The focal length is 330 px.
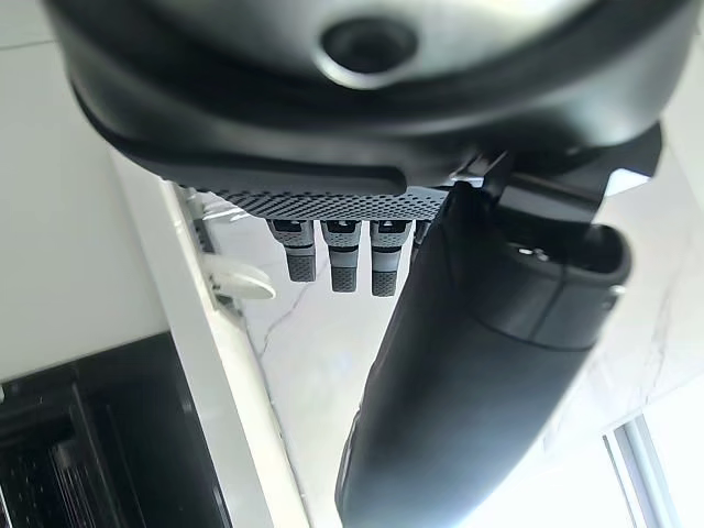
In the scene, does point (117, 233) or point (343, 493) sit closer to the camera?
point (343, 493)

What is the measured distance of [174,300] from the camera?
361 millimetres

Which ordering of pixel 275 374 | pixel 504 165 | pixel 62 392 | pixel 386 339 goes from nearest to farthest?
pixel 504 165 → pixel 386 339 → pixel 62 392 → pixel 275 374

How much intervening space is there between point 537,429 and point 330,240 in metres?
0.13

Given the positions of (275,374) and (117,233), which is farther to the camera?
(275,374)

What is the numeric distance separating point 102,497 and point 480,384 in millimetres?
466

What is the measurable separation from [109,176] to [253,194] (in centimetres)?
42.8

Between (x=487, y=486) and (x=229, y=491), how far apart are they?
1.197 feet

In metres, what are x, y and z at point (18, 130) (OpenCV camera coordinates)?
(-0.399, -0.169, 0.373)

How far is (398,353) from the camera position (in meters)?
0.08

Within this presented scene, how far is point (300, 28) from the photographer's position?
4.1 cm

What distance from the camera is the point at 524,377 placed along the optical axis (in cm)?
6.4

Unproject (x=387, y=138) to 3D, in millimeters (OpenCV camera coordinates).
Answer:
(3, -22, 53)

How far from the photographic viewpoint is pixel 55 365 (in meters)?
0.35

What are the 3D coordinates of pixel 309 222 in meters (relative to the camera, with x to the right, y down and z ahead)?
(-0.025, -0.024, 0.144)

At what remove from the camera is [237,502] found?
35.0 cm

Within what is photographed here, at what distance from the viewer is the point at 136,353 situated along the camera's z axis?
374mm

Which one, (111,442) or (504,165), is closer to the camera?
(504,165)

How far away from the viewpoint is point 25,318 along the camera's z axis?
35.4 cm

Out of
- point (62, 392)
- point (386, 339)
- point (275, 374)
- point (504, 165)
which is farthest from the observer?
point (275, 374)

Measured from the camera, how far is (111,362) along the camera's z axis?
0.37 m

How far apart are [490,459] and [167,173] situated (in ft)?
0.29

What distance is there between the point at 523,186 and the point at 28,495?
20.74 inches
